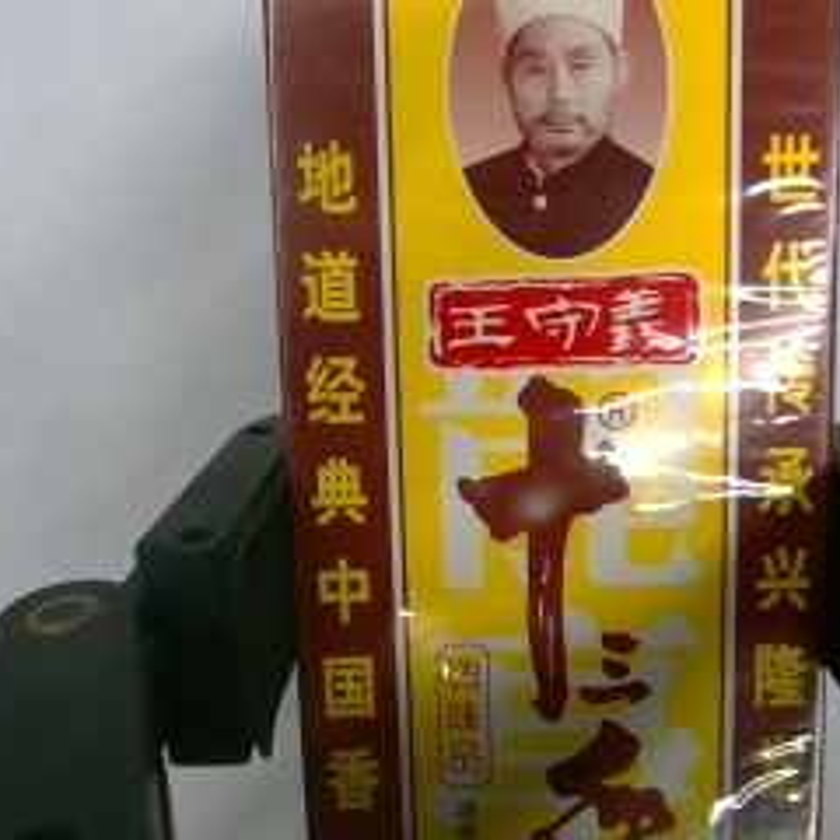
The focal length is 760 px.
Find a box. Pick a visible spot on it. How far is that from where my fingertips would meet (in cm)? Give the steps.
Where the fingertips would meet: pixel (541, 470), depth ≈ 11.4 cm
Box: pixel (554, 159), depth ≈ 6.9 cm
Forward = object depth − fingertip depth = 6.9 − 11.4 = -4.5 cm
Right of the fingertips ≈ -0.2 cm
Down from the fingertips ≈ -3.1 cm
Total distance = √(forward² + right² + down²) = √((-4.5)² + (-0.2)² + (-3.1)²) = 5.5 cm
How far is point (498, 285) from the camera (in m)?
0.071
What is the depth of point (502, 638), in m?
0.075
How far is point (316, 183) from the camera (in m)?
0.070
